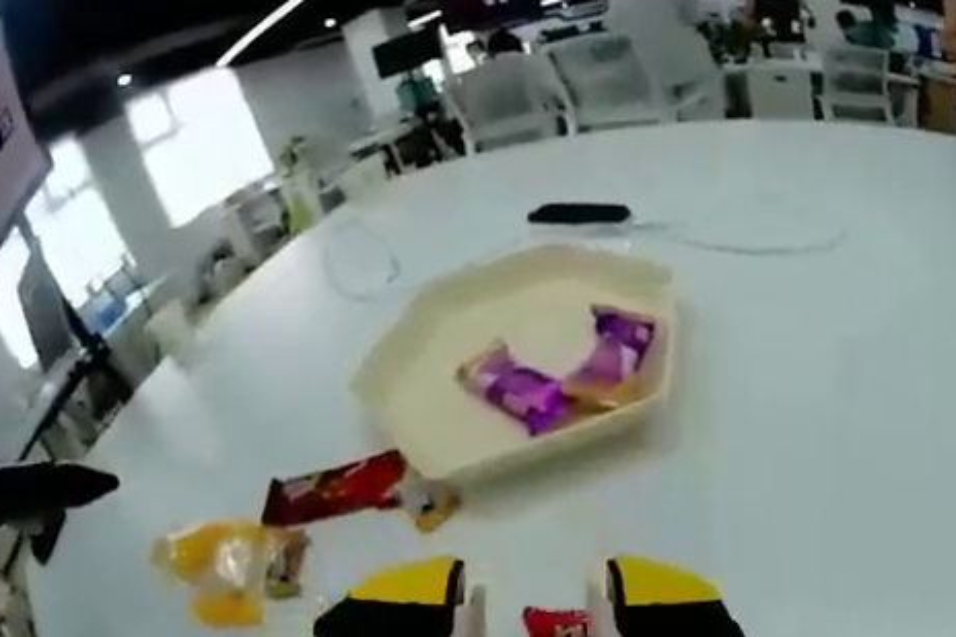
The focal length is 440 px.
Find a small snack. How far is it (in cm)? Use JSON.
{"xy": [522, 392], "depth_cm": 22.9}
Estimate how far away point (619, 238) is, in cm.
39.0
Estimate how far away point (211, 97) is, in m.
3.265
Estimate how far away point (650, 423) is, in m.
0.218
